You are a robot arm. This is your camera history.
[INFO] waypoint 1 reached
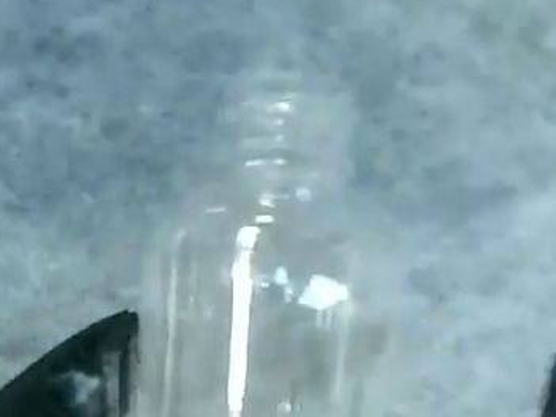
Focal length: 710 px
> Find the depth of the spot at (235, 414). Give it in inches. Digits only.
5.5
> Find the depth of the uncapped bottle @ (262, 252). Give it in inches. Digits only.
5.3
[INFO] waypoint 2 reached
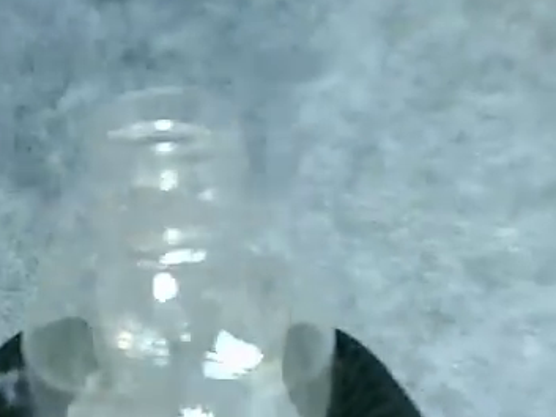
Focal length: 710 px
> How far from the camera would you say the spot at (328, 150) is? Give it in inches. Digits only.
5.4
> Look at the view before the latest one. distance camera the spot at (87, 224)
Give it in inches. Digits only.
5.1
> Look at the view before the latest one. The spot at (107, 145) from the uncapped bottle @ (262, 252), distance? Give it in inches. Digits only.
1.4
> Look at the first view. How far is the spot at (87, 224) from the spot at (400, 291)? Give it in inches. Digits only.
2.4
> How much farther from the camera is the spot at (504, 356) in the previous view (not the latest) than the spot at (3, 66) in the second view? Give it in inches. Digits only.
0.8
